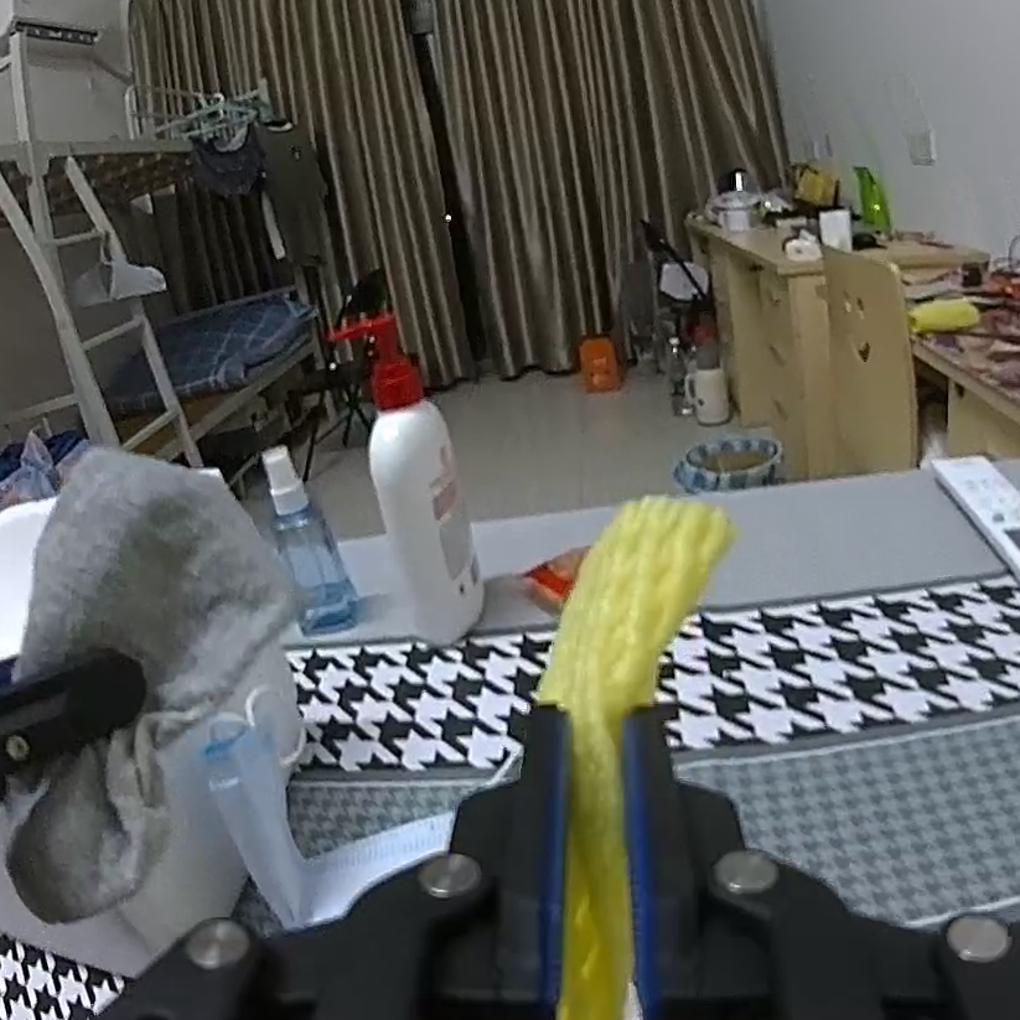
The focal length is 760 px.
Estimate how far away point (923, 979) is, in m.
0.062
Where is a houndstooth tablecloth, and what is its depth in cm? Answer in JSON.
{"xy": [837, 652], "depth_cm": 40.5}
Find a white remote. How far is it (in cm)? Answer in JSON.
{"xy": [1015, 519], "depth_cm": 46.3}
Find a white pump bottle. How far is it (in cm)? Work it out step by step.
Pixel: (424, 506)
Edges: (374, 316), (456, 639)
Apparent span = sqrt((456 - 374)**2 + (639 - 316)**2) = 333 px
True span ~ 20.1 cm
Distance from the camera = focal length * true span / apparent span = 760 * 20.1 / 333 = 45.9 cm
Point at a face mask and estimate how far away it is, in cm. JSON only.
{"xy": [247, 777], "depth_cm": 26.2}
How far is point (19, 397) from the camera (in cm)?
248.6
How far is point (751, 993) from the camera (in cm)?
6.3
